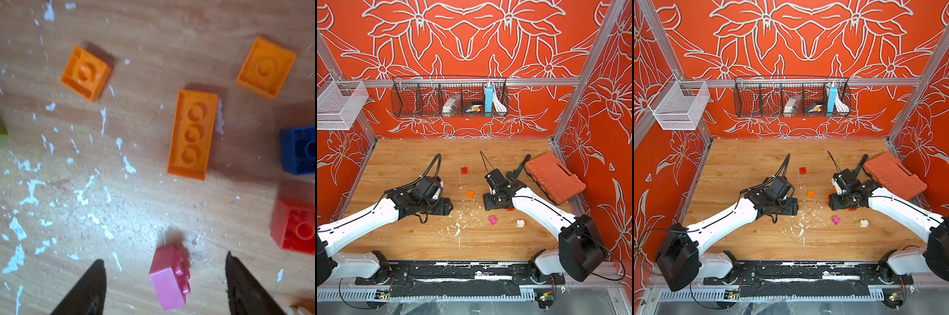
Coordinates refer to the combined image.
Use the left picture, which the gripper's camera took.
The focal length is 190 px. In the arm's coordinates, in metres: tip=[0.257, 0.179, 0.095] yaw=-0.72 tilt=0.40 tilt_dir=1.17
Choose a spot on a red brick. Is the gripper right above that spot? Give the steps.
Red brick: at (303, 228)
Spot straight below the gripper: (179, 209)
Error right in the image ≈ 0.096 m
Error up in the image ≈ -0.003 m
Image right, in the arm's axes = (cos(yaw), sin(yaw)) = (cos(-0.72), sin(-0.72)) = (0.752, -0.659)
Image up, in the arm's axes = (-sin(yaw), cos(yaw)) = (0.659, 0.752)
Move = error right × image right + error up × image up = 0.096 × (0.752, -0.659) + (-0.003) × (0.659, 0.752) = (0.070, -0.066) m
New position = tip + move = (0.257, 0.179) + (0.070, -0.066) = (0.327, 0.113) m
Distance to move = √(0.070² + (-0.066)²) = 0.096 m
Lined up (within 0.02 m)? 0.096 ≥ 0.02, so no
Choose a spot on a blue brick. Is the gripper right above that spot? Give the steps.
Blue brick: at (311, 148)
Spot straight below the gripper: (179, 209)
Error right in the image ≈ 0.098 m
Error up in the image ≈ 0.054 m
Image right, in the arm's axes = (cos(yaw), sin(yaw)) = (cos(-0.72), sin(-0.72)) = (0.752, -0.659)
Image up, in the arm's axes = (-sin(yaw), cos(yaw)) = (0.659, 0.752)
Move = error right × image right + error up × image up = 0.098 × (0.752, -0.659) + 0.054 × (0.659, 0.752) = (0.109, -0.024) m
New position = tip + move = (0.257, 0.179) + (0.109, -0.024) = (0.366, 0.155) m
Distance to move = √(0.109² + (-0.024)²) = 0.112 m
Lined up (within 0.02 m)? 0.112 ≥ 0.02, so no
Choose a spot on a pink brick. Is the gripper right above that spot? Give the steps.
Pink brick: at (169, 278)
Spot straight below the gripper: (179, 209)
Error right in the image ≈ -0.006 m
Error up in the image ≈ -0.042 m
Image right, in the arm's axes = (cos(yaw), sin(yaw)) = (cos(-0.72), sin(-0.72)) = (0.752, -0.659)
Image up, in the arm's axes = (-sin(yaw), cos(yaw)) = (0.659, 0.752)
Move = error right × image right + error up × image up = -0.006 × (0.752, -0.659) + (-0.042) × (0.659, 0.752) = (-0.032, -0.028) m
New position = tip + move = (0.257, 0.179) + (-0.032, -0.028) = (0.225, 0.151) m
Distance to move = √((-0.032)² + (-0.028)²) = 0.043 m
Lined up (within 0.02 m)? 0.043 ≥ 0.02, so no
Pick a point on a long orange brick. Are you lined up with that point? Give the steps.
Long orange brick: at (192, 135)
Spot straight below the gripper: (179, 209)
Error right in the image ≈ 0.010 m
Error up in the image ≈ 0.062 m
Image right, in the arm's axes = (cos(yaw), sin(yaw)) = (cos(-0.72), sin(-0.72)) = (0.752, -0.659)
Image up, in the arm's axes = (-sin(yaw), cos(yaw)) = (0.659, 0.752)
Move = error right × image right + error up × image up = 0.010 × (0.752, -0.659) + 0.062 × (0.659, 0.752) = (0.048, 0.040) m
New position = tip + move = (0.257, 0.179) + (0.048, 0.040) = (0.305, 0.219) m
Distance to move = √(0.048² + 0.040²) = 0.062 m
Lined up (within 0.02 m)? 0.062 ≥ 0.02, so no
